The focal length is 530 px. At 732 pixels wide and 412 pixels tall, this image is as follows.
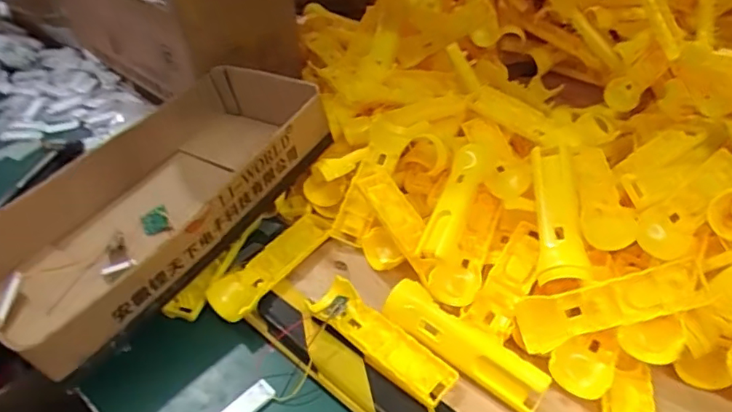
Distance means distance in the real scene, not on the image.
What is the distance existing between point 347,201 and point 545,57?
52.0 cm

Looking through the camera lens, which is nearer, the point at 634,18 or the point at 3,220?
the point at 3,220

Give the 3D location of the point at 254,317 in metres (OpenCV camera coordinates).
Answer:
(-0.115, 0.115, 0.546)

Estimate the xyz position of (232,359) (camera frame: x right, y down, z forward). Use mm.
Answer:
(-132, 151, 525)

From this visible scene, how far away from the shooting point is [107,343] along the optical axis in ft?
1.613

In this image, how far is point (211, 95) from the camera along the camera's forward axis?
741mm

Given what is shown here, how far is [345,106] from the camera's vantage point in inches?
29.01

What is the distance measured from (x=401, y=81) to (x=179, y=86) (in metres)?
0.334

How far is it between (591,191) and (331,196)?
0.298 metres

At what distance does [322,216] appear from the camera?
64.9cm

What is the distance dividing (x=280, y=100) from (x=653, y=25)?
0.627 meters

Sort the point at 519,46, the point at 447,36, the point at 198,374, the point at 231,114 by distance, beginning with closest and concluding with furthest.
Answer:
the point at 198,374, the point at 231,114, the point at 447,36, the point at 519,46

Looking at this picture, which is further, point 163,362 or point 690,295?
point 163,362

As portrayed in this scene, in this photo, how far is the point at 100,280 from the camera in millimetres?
565

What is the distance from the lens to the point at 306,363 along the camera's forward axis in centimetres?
50.7

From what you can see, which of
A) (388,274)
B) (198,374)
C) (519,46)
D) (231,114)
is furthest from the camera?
(519,46)

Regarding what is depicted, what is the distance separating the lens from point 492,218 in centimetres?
60.5

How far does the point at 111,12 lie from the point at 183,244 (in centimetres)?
45.7

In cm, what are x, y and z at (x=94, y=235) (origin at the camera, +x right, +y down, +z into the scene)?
(-32.7, 3.5, 63.9)

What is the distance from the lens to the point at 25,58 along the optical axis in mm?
987

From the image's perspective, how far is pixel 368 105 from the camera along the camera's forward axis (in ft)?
2.402

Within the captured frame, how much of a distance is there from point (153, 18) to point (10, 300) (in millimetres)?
389
